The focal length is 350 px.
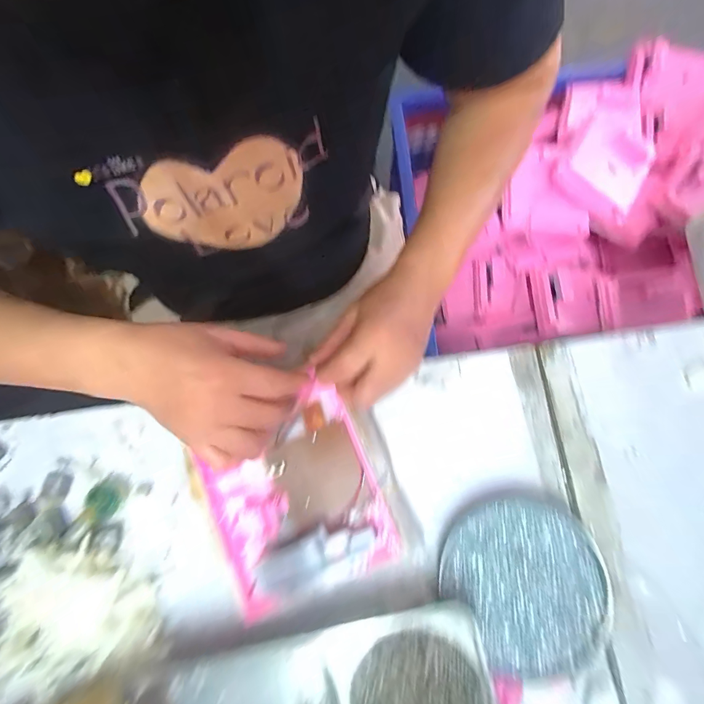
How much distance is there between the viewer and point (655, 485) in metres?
0.316

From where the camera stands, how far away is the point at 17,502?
332 mm

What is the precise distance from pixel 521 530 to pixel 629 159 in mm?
590

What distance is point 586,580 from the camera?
0.291 metres

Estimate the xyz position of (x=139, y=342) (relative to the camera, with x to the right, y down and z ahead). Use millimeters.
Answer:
(-142, -6, 235)

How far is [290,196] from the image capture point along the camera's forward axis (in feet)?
0.773

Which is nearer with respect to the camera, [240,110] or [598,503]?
[240,110]

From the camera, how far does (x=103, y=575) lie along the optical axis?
306 mm

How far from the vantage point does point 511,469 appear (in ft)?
1.071

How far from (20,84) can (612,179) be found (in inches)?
26.97

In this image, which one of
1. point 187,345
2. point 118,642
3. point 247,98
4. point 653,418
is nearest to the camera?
point 247,98

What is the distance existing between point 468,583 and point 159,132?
1.273 feet

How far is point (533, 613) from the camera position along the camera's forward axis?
29.0 cm

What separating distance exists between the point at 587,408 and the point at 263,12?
0.374 m

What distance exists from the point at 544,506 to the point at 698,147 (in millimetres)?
658

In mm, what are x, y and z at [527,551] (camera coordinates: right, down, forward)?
(150, 171, 302)

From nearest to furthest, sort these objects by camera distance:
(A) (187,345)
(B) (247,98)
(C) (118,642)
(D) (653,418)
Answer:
(B) (247,98) < (A) (187,345) < (C) (118,642) < (D) (653,418)

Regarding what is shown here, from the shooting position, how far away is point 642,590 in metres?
0.296

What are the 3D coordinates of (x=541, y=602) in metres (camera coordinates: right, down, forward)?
(0.157, 0.207, 0.292)

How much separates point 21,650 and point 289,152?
432mm

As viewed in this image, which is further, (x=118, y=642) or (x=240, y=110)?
(x=118, y=642)

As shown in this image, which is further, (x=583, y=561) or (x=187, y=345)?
(x=583, y=561)

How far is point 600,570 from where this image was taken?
29.3 cm
